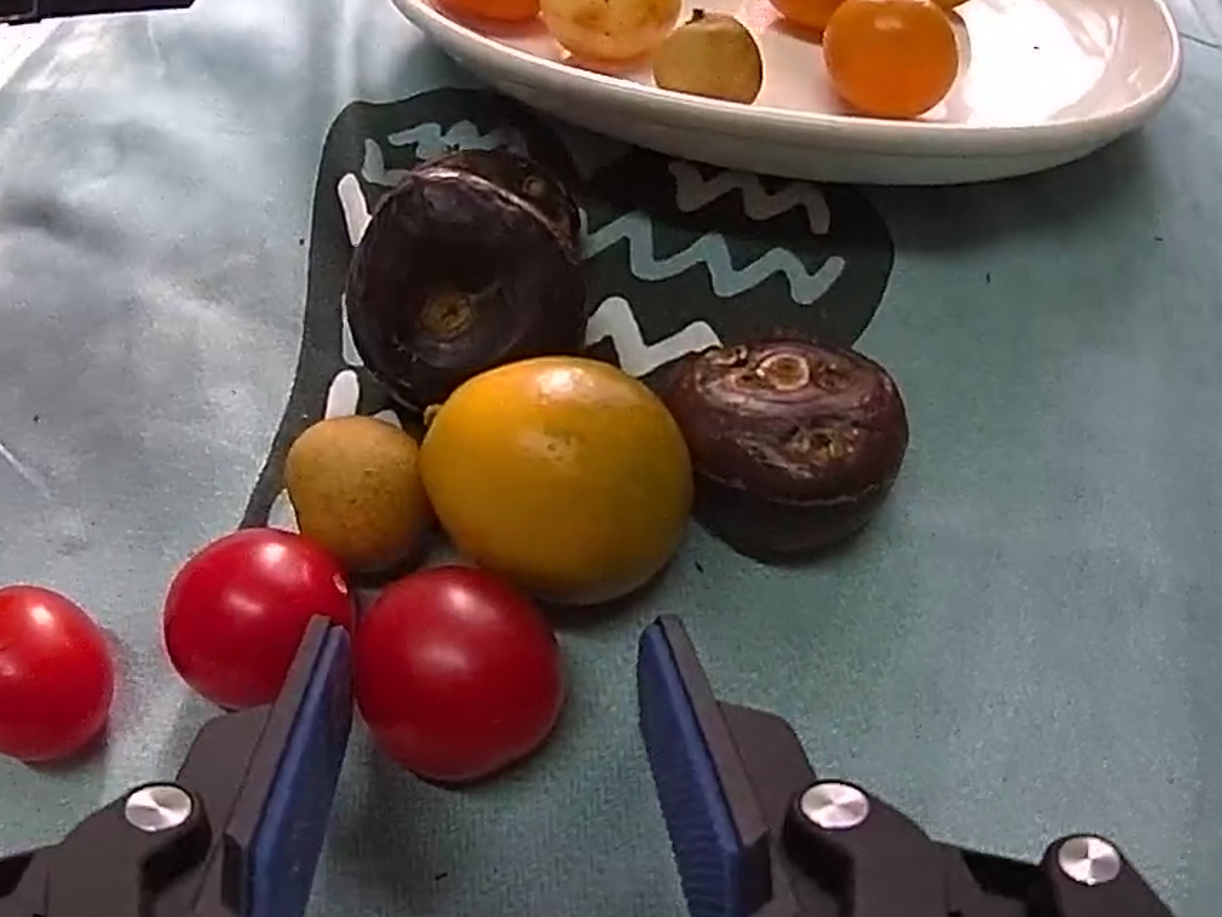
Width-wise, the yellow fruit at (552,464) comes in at 4 cm.
